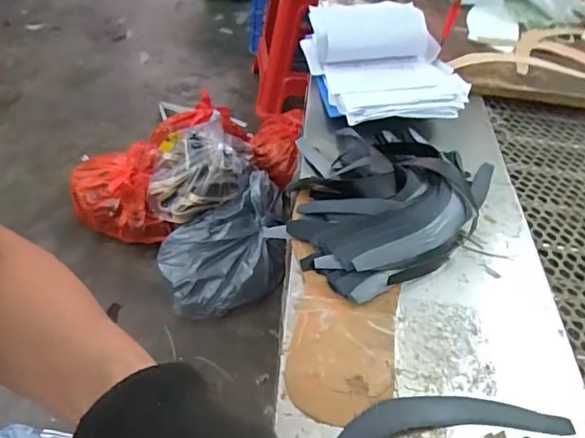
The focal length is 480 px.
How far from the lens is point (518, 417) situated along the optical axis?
1.166ft

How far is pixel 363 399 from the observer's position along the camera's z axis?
1.141 ft

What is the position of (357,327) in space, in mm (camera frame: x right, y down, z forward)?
(52, 87, 388)

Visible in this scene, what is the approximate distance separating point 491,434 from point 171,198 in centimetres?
99.6

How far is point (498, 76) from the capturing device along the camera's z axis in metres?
0.683

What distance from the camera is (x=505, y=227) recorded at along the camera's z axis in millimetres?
498

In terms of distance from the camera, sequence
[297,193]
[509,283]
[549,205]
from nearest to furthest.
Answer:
1. [509,283]
2. [297,193]
3. [549,205]

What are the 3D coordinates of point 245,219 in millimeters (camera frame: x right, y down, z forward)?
(-123, 1, 1233)

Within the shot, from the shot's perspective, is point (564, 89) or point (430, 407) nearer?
point (430, 407)

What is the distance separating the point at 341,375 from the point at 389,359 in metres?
0.042

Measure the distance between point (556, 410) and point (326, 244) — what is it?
21.2 centimetres

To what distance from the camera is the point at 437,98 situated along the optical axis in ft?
1.884

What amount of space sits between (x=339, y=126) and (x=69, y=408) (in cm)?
43.7

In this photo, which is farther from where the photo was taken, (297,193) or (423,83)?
(423,83)

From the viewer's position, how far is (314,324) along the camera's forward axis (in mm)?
384

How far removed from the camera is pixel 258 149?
1.442 metres

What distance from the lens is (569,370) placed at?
0.393 m

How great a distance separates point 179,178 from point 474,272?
88.6cm

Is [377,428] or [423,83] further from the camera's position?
[423,83]

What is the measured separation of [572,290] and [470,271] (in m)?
0.117

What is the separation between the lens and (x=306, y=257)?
1.408 feet

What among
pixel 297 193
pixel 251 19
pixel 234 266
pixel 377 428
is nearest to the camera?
pixel 377 428

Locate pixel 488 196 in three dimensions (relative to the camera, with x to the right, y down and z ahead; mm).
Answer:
(206, -24, 524)
